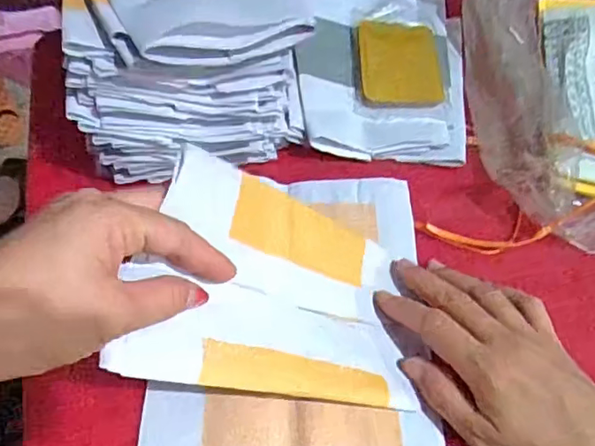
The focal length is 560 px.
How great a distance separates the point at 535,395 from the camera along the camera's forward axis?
0.295 metres

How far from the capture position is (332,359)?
316 millimetres

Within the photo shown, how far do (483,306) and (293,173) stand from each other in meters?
0.179

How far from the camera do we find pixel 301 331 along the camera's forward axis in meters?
0.317

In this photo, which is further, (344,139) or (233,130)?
(344,139)

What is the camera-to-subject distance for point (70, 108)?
36.0 cm

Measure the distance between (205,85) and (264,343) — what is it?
0.172 meters

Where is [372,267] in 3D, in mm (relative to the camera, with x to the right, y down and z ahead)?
(52, 31, 387)

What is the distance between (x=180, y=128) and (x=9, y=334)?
216 millimetres

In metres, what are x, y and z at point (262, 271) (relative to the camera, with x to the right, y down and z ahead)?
(-0.020, 0.028, 0.315)

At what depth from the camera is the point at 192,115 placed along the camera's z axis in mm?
379

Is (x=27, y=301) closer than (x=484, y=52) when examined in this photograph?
Yes

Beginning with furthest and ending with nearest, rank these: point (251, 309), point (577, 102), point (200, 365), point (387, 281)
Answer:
point (577, 102) > point (387, 281) > point (251, 309) > point (200, 365)

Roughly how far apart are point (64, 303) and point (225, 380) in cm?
9.9

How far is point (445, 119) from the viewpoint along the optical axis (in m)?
0.470

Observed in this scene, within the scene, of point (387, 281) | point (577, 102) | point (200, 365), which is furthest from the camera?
point (577, 102)

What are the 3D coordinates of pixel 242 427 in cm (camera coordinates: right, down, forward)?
(-3.2, 11.7, 30.9)

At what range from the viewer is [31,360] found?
8.07 inches

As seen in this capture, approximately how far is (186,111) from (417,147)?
19.1cm

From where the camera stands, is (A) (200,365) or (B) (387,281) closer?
(A) (200,365)

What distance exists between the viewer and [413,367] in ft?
1.107

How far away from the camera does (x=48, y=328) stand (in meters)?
0.204

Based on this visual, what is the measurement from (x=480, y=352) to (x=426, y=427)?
5.7cm
